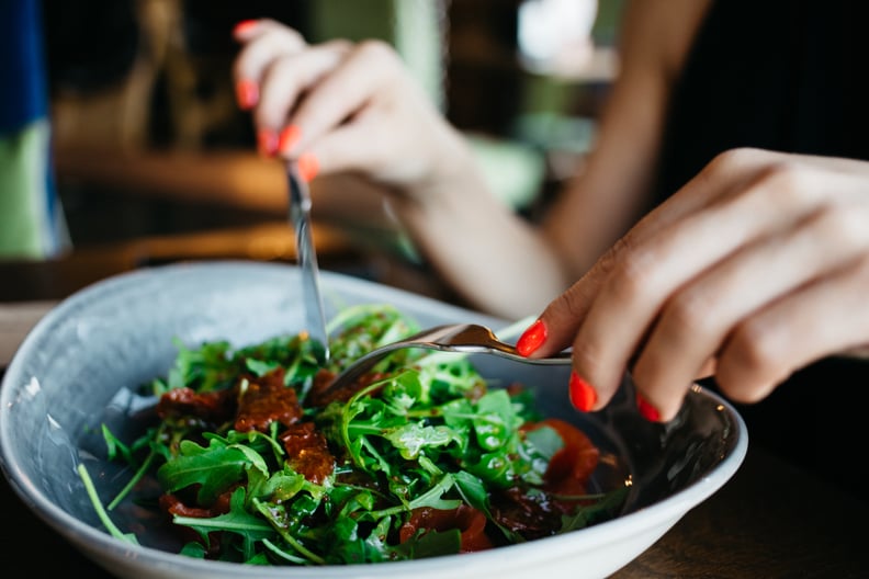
Okay, and how long is the salad at (351, 454) in m?
0.187
Depth reading at the knife at (306, 258) in m?
0.476
